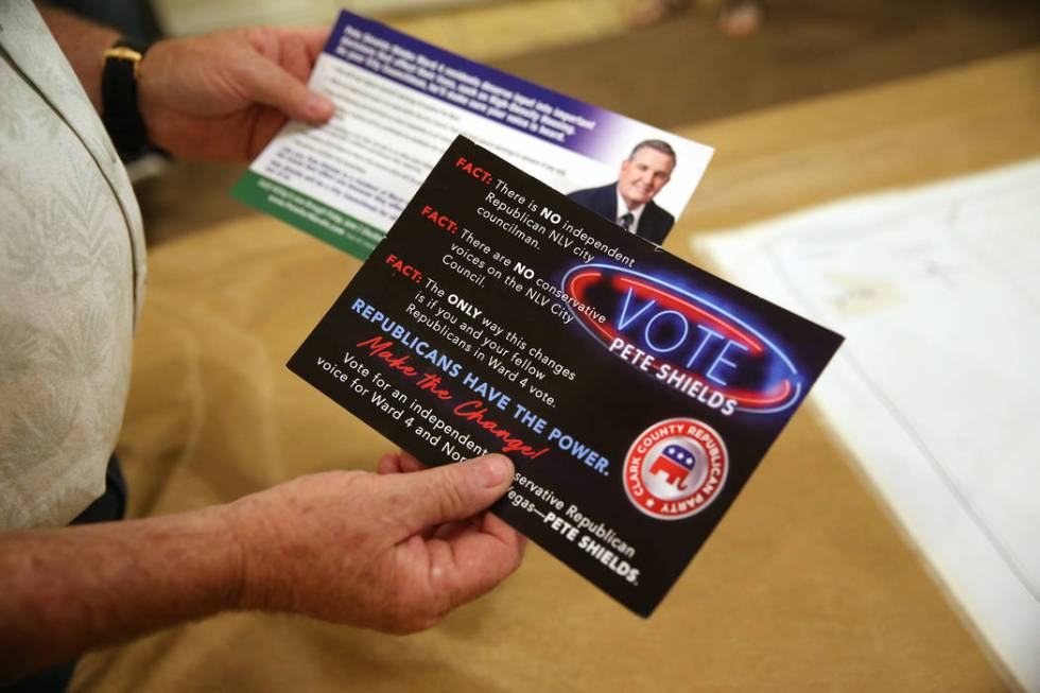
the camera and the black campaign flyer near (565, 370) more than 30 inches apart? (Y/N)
N
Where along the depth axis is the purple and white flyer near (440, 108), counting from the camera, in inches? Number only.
19.0
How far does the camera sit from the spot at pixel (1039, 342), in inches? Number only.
22.7
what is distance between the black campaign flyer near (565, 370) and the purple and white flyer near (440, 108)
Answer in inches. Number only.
7.0
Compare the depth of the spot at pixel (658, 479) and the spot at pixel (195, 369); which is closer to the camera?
spot at pixel (658, 479)
